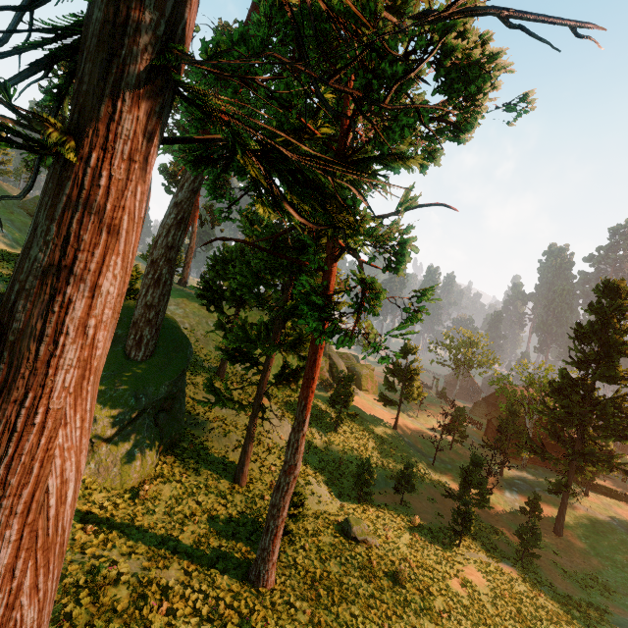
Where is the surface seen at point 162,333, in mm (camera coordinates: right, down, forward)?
(-9543, 1204, 19766)

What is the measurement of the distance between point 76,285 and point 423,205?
11118 mm

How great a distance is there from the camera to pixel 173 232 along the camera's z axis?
58.3 feet

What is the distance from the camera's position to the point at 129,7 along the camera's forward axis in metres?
4.27

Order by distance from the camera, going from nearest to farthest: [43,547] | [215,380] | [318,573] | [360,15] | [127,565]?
[43,547]
[360,15]
[127,565]
[318,573]
[215,380]

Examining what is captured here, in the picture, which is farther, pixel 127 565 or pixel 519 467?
pixel 519 467

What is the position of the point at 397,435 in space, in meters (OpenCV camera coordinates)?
(10.49, 15.15, 39.25)

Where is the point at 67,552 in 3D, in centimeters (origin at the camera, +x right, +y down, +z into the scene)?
(-799, 773, 1016)

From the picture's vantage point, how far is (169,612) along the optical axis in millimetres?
9383

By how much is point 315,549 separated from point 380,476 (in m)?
15.0

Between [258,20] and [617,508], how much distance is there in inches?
2147

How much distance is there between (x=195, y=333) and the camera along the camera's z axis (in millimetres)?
37062

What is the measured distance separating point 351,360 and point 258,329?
43872 mm

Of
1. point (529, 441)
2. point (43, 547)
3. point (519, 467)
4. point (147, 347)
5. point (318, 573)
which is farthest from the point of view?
point (519, 467)

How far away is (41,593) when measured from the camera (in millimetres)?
4633

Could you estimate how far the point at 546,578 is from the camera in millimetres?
23906

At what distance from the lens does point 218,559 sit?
12.9m

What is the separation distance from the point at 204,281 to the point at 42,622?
25578 mm

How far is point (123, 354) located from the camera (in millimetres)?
17344

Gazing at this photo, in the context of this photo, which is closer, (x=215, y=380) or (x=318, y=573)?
(x=318, y=573)

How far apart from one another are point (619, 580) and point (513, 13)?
4091 centimetres

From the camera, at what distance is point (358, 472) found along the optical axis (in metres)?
25.4

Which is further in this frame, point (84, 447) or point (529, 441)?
point (529, 441)
